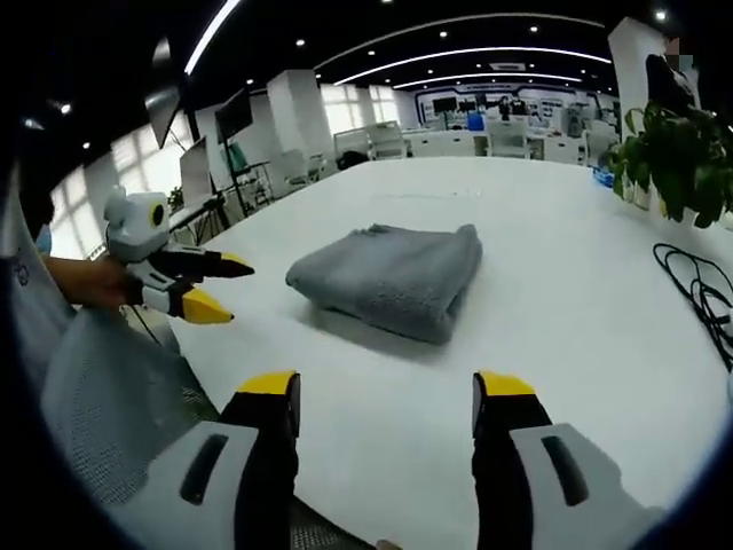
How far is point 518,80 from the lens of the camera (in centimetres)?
416.2

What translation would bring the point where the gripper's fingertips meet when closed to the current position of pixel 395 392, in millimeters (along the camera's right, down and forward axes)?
(3, 45, 49)

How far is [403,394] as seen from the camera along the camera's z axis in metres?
0.173

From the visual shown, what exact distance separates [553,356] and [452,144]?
2.809m

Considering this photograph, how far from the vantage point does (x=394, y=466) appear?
124mm

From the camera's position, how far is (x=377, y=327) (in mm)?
241

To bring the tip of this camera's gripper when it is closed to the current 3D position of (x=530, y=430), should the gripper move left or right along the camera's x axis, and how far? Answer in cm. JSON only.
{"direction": "right", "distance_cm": 3.6}

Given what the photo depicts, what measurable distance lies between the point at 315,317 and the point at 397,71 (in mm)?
6898

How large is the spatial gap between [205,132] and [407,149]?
3952 millimetres

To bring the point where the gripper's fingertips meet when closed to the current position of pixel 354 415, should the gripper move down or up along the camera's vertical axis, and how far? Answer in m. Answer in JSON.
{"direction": "down", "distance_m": 0.061}

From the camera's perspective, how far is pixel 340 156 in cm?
285.2

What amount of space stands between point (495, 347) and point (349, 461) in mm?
152

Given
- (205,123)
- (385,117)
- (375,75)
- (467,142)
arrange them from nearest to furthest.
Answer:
1. (467,142)
2. (205,123)
3. (375,75)
4. (385,117)

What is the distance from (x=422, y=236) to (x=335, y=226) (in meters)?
0.258

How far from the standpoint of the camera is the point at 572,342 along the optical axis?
0.538 feet

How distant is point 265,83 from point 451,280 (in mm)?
5551

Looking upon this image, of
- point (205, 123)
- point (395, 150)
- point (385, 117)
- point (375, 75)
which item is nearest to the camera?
point (395, 150)

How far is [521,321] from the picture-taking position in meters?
0.204

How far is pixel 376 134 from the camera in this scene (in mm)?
2779

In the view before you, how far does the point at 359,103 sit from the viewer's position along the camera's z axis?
5.417 m

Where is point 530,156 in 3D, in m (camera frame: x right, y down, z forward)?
(1.659, -1.207, 2.053)

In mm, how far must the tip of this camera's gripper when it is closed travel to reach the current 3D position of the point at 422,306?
75

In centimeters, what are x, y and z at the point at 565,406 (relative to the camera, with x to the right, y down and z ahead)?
(14.3, 10.6, 12.1)

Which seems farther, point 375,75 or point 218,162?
point 375,75

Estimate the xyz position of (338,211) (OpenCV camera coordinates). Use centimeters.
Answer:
(-9.8, -14.0, 58.9)

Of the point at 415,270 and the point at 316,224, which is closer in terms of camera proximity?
the point at 415,270

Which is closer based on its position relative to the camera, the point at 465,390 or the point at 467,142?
the point at 465,390
